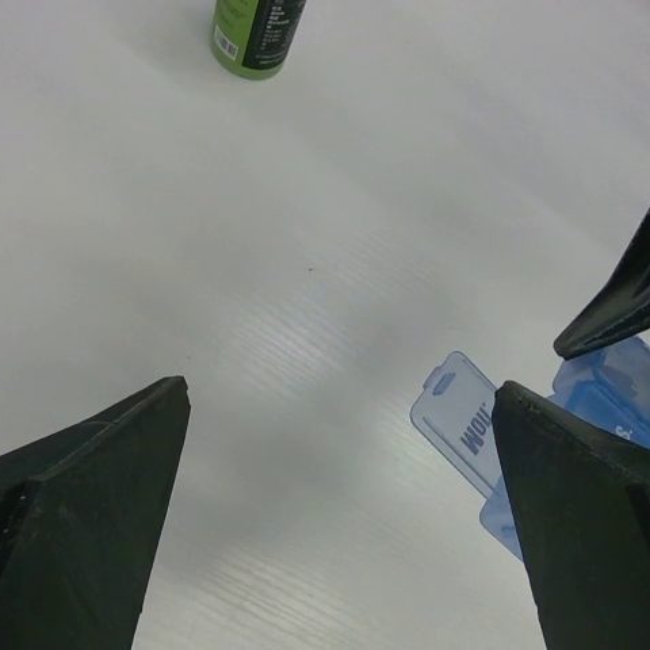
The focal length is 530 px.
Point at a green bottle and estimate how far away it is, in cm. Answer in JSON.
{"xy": [252, 30], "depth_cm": 30.3}
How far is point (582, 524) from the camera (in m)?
0.094
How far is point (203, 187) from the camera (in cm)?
30.8
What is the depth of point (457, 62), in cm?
41.0
